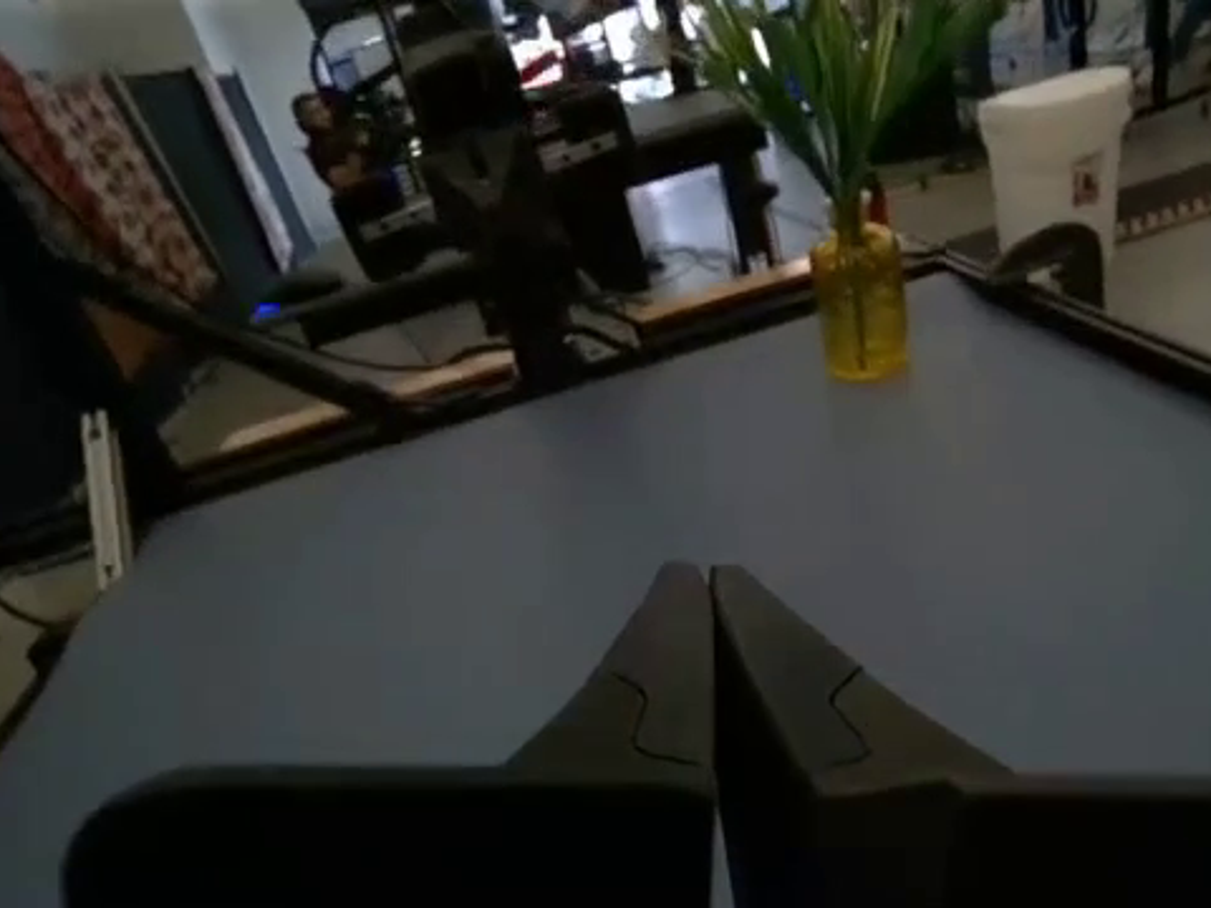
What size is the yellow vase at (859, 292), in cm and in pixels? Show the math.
Real span ≈ 10.2 cm
Endpoints: (853, 239), (871, 382)
Span in pixels = √((871 − 853)² + (382 − 239)²) = 144 px
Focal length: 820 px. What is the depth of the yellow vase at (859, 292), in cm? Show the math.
Distance from the camera = focal length × real span ÷ span in pixels = 820 × 10.2 ÷ 144 = 58.1 cm
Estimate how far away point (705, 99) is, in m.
1.271
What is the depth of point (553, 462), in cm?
60.6
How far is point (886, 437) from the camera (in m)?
0.520
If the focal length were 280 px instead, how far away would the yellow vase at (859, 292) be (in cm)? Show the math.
Distance from the camera = focal length × real span ÷ span in pixels = 280 × 10.2 ÷ 144 = 19.8 cm
